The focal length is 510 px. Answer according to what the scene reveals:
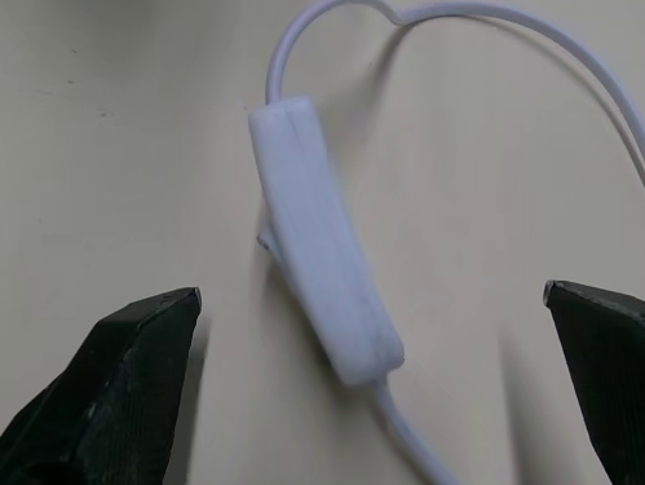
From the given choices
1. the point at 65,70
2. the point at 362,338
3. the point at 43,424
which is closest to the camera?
the point at 43,424

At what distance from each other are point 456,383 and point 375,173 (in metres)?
0.059

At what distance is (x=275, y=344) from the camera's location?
4.37 inches

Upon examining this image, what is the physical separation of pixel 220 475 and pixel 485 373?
63 millimetres

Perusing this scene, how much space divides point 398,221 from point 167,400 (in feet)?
0.249

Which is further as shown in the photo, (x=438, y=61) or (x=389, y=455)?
(x=438, y=61)

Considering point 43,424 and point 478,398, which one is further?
point 478,398

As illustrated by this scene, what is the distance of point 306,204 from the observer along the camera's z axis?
89mm

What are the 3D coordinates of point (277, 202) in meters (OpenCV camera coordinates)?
(-0.008, -0.007, 0.088)

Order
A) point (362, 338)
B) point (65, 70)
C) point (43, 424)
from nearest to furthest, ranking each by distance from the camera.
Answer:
point (43, 424) < point (362, 338) < point (65, 70)

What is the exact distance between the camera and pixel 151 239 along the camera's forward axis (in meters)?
0.116

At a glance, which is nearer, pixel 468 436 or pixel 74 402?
pixel 74 402

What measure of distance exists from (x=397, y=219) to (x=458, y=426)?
5.4 centimetres

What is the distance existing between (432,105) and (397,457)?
104 millimetres

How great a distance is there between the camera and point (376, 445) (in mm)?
106

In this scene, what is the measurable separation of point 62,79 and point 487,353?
12.8cm

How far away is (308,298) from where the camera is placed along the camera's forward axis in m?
0.087

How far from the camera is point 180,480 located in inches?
3.75

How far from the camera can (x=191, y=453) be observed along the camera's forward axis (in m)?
0.098

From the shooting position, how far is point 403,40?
167 millimetres

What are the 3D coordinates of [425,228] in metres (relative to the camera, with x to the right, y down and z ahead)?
(0.028, -0.004, 0.136)

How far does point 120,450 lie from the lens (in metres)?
0.067

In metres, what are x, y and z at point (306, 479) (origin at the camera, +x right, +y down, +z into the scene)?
(-0.003, 0.047, 0.100)
